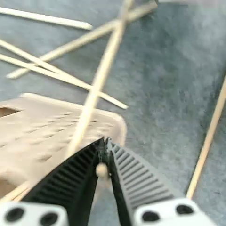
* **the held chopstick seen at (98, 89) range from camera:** 232 millimetres.
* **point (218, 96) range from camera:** 206 millimetres.
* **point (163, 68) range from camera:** 210 millimetres.
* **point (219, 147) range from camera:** 219 millimetres.
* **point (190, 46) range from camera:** 199 millimetres.
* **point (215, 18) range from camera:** 188 millimetres.
